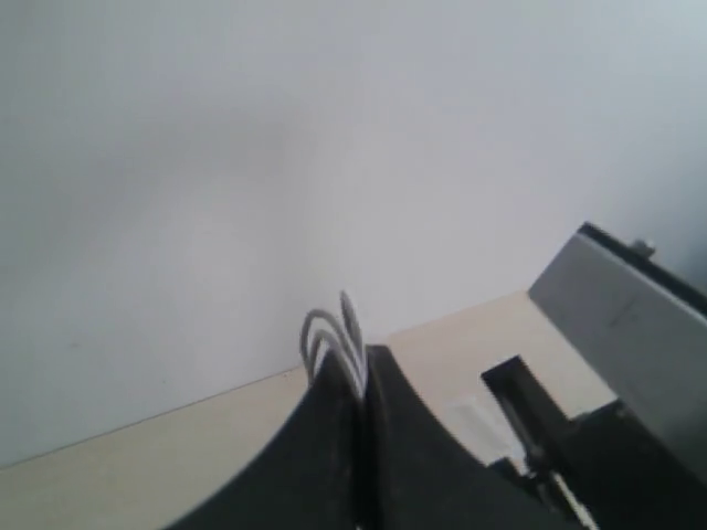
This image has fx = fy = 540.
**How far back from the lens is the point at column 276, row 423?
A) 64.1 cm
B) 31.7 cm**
A

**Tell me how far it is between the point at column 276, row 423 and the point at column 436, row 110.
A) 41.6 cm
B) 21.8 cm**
A

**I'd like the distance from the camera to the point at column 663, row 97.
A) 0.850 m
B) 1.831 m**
A

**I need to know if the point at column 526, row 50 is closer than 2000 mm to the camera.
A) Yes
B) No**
A

